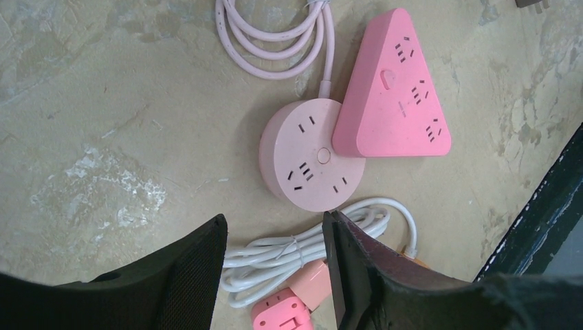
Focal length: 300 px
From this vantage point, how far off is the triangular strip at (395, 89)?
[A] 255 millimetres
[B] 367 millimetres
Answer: A
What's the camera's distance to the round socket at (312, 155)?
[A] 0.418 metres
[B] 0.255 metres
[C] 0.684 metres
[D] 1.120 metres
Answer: B
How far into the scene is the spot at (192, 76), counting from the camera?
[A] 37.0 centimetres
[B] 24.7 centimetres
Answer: B
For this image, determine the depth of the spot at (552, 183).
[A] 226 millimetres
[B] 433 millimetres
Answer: B
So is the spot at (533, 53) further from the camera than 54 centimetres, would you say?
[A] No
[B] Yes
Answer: A
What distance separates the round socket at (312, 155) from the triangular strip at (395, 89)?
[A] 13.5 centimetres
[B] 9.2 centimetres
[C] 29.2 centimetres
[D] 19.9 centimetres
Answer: B
